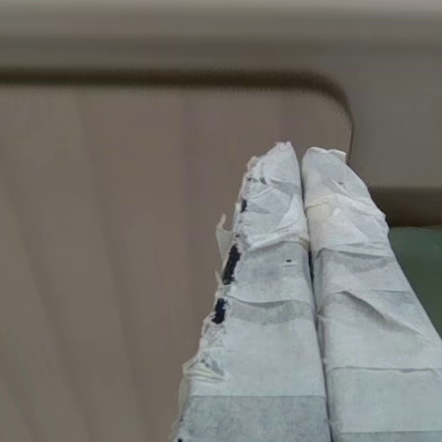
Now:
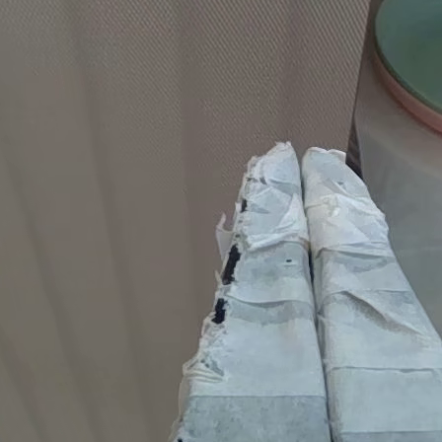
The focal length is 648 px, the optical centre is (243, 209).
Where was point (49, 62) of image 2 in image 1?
[122, 436]
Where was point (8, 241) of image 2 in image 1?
out of view
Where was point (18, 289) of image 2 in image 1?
out of view
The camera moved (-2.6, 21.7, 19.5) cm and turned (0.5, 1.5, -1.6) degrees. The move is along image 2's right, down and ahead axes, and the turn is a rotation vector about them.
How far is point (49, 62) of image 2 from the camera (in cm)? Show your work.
Match in image 1: (122, 436)
Lens distortion: small
With the camera's turn undone = (122, 436) rotated by (-0.5, -1.5, 1.6) degrees = (98, 440)
Shift in y = 440 - 62 = 378 px
Pixels from centre = 440 - 209 = 231 px
Depth = (focal length * move down - pixels from centre * move ahead) / shift = (648 * 21.7 - 231 * 19.5) / 378 = (14061.6 - 4504.5) / 378 = 9557.1 / 378 = 25.3 cm
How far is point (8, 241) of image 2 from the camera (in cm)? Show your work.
Match in image 1: out of view, so can't triangulate
Depth by eye ≈ 31.9 cm
